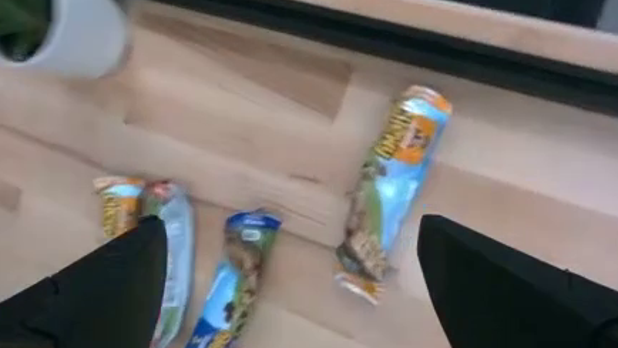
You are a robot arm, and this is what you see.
If the gripper must move toward the plant, should it shift right or left in this view? -> left
Would the plant survive a crop that discards everything to the left of the gripper? -> no
